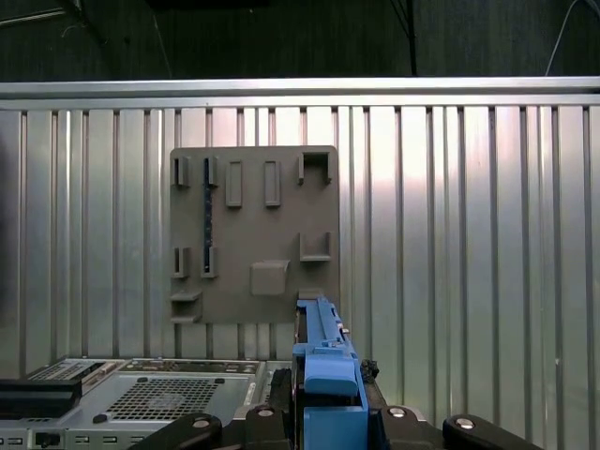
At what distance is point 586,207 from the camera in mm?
461

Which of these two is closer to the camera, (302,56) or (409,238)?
(409,238)

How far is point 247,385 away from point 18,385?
0.205 meters

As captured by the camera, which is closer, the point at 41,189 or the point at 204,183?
the point at 204,183

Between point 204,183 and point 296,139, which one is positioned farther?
point 296,139

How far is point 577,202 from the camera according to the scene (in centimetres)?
46.1

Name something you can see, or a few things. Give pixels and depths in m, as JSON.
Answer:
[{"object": "case", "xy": [123, 395], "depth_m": 0.352}, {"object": "fixture plate", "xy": [254, 216], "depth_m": 0.450}]

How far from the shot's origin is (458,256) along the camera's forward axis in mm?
460

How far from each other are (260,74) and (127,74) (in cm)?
47.1

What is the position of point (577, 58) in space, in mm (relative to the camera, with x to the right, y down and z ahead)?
(976, -599, 1289)

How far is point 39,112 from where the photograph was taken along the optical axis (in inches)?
18.33

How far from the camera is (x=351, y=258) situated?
1.511 ft

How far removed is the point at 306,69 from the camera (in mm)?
1282

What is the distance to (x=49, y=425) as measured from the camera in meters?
0.297

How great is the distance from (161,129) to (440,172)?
1.162 feet

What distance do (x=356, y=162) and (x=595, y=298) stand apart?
344 mm

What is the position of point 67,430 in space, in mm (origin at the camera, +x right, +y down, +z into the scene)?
(-183, 159, 289)

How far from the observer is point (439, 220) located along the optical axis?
1.513 ft
